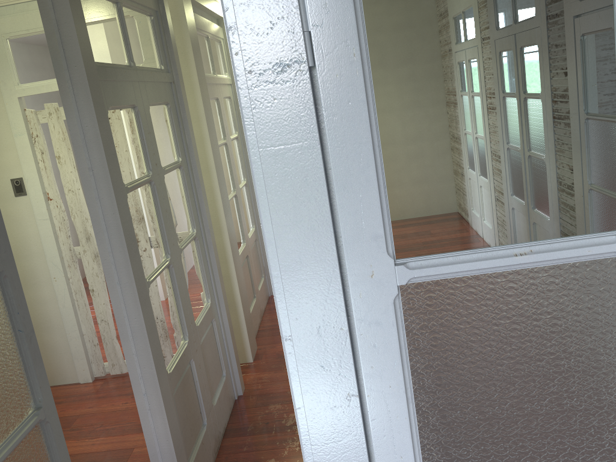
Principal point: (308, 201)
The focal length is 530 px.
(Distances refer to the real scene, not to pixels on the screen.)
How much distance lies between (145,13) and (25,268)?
7.26 feet

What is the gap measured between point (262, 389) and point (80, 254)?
1.68m

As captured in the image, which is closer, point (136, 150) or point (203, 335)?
point (203, 335)

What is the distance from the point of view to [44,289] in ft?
13.1

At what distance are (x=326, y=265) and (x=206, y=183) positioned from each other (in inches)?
118

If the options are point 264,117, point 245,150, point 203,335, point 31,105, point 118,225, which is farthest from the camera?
point 31,105

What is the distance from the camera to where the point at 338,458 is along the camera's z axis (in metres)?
0.91

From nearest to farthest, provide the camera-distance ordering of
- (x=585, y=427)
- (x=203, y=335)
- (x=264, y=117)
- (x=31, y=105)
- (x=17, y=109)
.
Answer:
(x=264, y=117) → (x=585, y=427) → (x=203, y=335) → (x=17, y=109) → (x=31, y=105)

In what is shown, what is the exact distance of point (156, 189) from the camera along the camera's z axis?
8.73ft

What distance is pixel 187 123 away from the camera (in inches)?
127

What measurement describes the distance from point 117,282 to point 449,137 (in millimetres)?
1726

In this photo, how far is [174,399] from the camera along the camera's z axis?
2537mm

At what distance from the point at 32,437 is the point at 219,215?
95.4 inches

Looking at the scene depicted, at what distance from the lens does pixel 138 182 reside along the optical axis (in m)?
2.45

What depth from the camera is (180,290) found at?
2.79m

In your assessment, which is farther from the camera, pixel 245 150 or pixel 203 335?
pixel 245 150

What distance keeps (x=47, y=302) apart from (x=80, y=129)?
2.48 meters

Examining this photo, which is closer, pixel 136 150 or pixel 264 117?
pixel 264 117

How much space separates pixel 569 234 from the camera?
84 cm

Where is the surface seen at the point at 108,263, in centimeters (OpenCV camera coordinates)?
(-81, 25, 215)

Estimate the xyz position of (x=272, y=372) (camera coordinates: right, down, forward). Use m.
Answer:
(-0.25, 1.23, 3.81)

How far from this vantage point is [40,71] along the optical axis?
667 cm

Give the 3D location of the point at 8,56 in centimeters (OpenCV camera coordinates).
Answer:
(-204, -98, 362)
